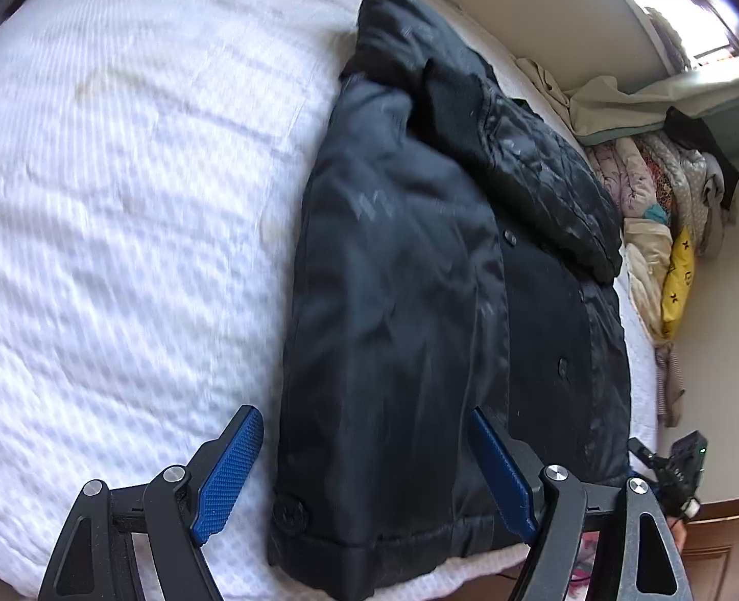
1. What distance is the large black padded jacket seen at [414, 307] from the camera at? Report lengths in cm. Leave out the unit.
12.7
2. What's the distance to the spot at pixel [244, 118] from the camera position? Report lengths in cm. Leave out the unit.
14.9
3. Checking: how far is the white quilted bed seen at [118, 236] from the large black padded jacket seen at [414, 307]? Report lengths in cm. Leave out the unit.
13.2
4. whether the spot at pixel [291, 574] is farther from the viewer than the spot at pixel [264, 315]
(yes/no)
No
5. If I'm looking through this camera, how far away is the white quilted bed seen at [118, 236]? Report lengths in cm. Leave out the unit.
10.1
6. How far back from the lens is the spot at pixel [421, 482]? Report lengths in cm. Leave out the unit.
11.5
7. Give me the depth of the spot at pixel [582, 205]. Report lengths in cm. Leave out the unit.
29.2
8. depth from camera for the spot at pixel [294, 85]
Report lengths in cm. Leave out the unit.
17.8
